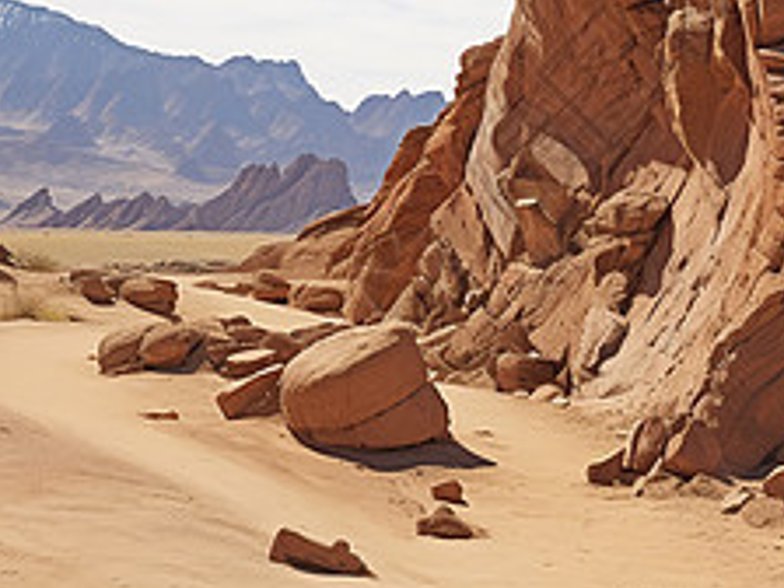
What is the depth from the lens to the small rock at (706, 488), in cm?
1002.3
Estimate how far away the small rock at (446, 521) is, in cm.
872.7
